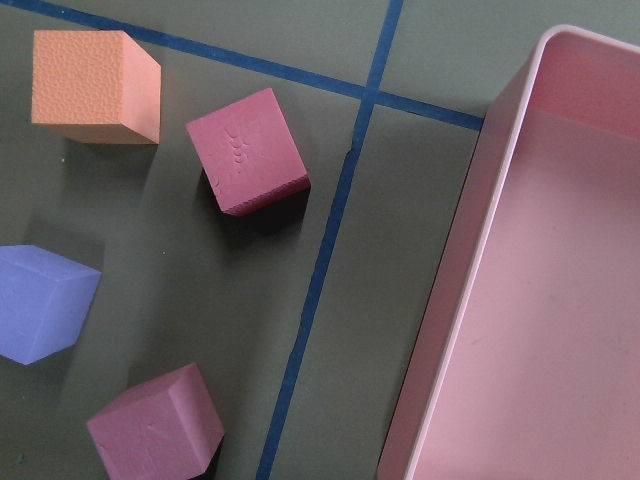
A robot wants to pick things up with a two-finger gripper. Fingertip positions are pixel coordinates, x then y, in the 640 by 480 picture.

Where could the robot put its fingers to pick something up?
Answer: [[201, 180], [308, 134]]

